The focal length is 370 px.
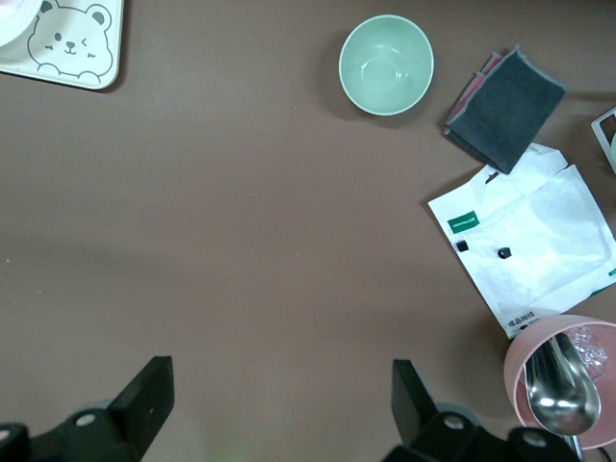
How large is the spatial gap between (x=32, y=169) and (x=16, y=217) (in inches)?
3.04

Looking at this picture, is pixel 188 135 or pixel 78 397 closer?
pixel 188 135

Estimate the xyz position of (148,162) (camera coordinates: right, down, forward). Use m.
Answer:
(-0.238, -0.104, 0.545)

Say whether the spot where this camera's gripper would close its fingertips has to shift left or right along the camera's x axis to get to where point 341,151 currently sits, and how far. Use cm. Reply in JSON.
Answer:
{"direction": "right", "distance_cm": 5.5}

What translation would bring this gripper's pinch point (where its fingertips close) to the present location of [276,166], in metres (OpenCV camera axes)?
(-0.039, -0.157, 0.383)

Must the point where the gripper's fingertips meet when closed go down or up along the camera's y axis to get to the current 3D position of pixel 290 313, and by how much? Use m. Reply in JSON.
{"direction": "down", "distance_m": 0.068}

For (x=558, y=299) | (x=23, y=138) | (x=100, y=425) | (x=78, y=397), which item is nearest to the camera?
(x=100, y=425)

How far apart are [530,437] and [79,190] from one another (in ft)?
2.030

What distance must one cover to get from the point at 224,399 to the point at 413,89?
564 mm

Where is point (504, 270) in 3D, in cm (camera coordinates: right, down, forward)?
(30.0, 5.9, 57.2)

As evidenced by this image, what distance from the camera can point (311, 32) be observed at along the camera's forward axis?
512 millimetres

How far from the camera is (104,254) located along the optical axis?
1.871 ft

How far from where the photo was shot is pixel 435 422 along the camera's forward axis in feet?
0.349

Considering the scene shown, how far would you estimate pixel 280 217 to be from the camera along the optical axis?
562 millimetres

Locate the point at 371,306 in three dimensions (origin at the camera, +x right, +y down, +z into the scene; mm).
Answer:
(96, 117, 589)

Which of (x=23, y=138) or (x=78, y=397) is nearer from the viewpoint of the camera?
(x=23, y=138)

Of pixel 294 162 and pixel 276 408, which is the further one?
pixel 276 408

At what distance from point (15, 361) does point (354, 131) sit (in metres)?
0.655

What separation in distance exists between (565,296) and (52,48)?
0.838 m

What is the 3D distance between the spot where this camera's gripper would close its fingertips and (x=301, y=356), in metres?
0.464

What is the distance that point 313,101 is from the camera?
1.738ft

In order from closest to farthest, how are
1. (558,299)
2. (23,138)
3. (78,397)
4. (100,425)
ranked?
(100,425), (23,138), (558,299), (78,397)

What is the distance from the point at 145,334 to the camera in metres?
0.597

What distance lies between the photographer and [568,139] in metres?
0.540

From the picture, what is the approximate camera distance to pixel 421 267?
22.71 inches

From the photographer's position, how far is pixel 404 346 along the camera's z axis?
60.2cm

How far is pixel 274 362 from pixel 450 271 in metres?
0.317
